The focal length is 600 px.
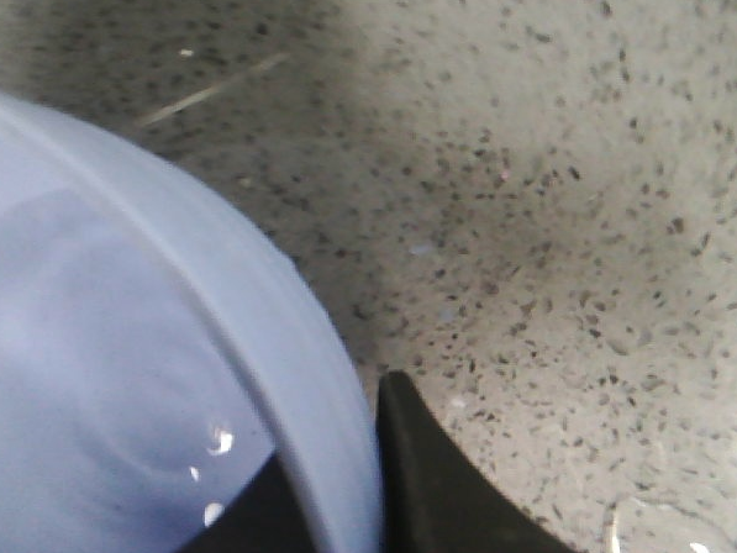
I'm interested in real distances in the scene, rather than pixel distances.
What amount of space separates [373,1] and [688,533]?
0.136m

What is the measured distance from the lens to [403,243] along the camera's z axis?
0.461 ft

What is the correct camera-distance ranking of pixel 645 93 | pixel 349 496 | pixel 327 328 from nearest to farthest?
1. pixel 349 496
2. pixel 327 328
3. pixel 645 93

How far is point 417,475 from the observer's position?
3.16 inches

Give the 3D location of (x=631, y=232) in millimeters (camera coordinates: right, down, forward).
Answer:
(55, -9, 128)

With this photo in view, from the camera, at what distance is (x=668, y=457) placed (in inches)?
5.23

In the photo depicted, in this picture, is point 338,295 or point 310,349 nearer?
point 310,349

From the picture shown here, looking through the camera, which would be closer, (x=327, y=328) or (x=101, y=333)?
(x=327, y=328)

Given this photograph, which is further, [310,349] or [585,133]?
[585,133]

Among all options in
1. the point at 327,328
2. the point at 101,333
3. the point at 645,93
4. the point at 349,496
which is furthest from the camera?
the point at 101,333

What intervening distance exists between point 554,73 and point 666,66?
0.021 metres

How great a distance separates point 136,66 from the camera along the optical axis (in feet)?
0.488

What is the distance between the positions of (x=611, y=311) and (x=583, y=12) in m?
0.063

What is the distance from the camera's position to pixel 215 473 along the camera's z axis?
0.482ft

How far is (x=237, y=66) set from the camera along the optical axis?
0.469 feet

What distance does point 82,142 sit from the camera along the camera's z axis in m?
0.071

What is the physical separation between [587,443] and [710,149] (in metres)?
0.067

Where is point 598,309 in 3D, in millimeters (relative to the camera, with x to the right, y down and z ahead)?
(50, 7, 132)

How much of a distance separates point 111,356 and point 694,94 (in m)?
0.140

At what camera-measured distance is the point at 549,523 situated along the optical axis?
142mm

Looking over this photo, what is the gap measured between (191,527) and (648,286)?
11.8 cm

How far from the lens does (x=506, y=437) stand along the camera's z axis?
14.2cm

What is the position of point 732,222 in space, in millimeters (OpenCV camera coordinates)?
(73, -11, 123)
